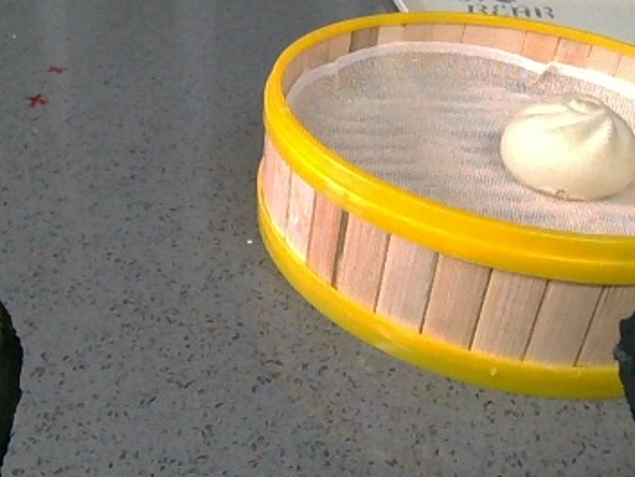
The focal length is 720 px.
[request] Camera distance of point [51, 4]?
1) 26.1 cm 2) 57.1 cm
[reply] 2
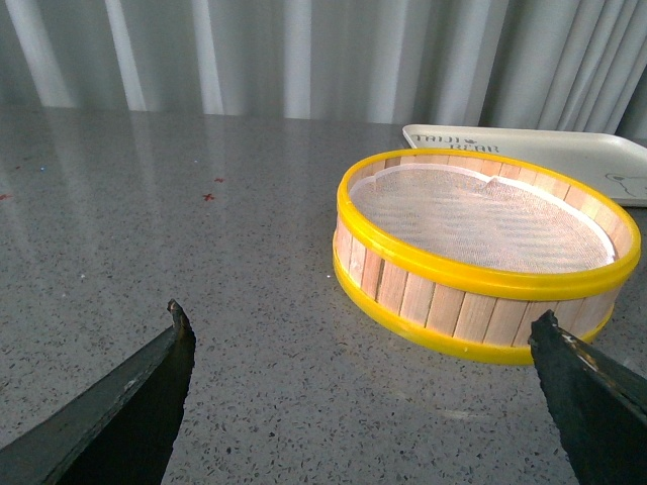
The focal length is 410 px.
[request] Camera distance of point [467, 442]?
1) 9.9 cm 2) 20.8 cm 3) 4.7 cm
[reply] 2
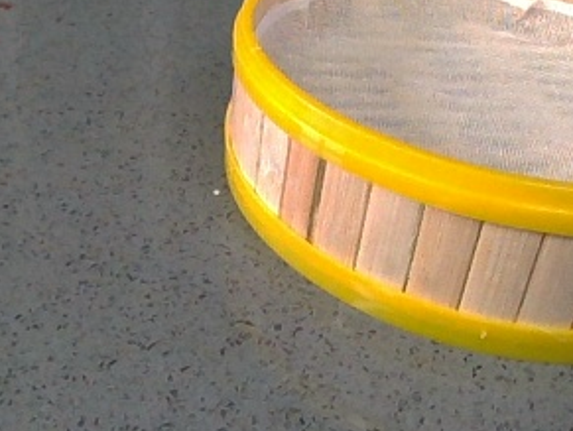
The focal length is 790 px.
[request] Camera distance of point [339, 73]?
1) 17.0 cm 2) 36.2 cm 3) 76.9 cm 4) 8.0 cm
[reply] 2
